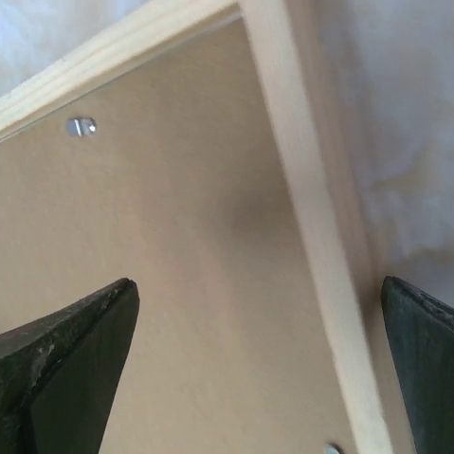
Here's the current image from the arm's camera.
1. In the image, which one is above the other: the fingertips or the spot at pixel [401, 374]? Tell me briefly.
In the image, the fingertips are above the spot at pixel [401, 374].
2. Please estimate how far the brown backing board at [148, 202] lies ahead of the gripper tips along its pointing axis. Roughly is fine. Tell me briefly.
2 inches.
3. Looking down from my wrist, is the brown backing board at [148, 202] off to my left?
yes
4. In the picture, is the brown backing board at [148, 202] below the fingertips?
No.
